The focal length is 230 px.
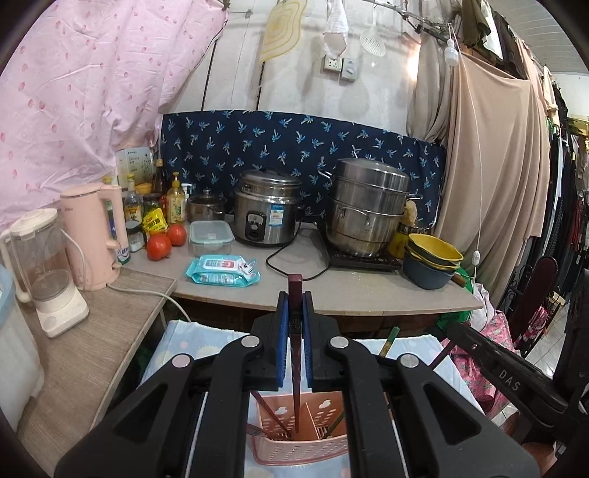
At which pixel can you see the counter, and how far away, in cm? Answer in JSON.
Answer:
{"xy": [368, 294], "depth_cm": 64.9}

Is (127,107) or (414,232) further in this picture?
(414,232)

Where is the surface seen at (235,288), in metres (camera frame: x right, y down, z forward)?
(-0.160, 0.133, 0.583)

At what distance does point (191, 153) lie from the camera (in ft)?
3.137

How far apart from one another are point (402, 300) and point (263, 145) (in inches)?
33.02

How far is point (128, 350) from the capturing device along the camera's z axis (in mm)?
289

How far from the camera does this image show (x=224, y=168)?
1.004 meters

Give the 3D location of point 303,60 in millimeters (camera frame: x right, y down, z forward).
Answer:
(41, -901, 884)

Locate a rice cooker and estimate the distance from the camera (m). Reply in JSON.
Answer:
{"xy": [266, 213], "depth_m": 0.767}

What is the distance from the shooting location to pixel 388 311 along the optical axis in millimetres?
581

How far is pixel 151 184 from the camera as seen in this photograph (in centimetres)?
84.4

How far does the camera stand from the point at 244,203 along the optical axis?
0.774 meters

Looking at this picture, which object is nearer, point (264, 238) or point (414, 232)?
point (264, 238)

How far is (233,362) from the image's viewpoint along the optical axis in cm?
6.4

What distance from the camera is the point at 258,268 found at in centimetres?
68.9

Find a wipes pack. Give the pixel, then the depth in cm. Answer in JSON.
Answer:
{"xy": [221, 270], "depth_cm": 57.6}

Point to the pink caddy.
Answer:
(300, 446)

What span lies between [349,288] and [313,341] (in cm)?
62.1

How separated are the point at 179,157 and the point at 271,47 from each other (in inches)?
26.60

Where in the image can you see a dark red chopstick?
(295, 367)

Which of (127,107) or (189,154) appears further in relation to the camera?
(189,154)

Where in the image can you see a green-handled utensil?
(388, 339)

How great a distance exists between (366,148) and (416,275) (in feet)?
2.024
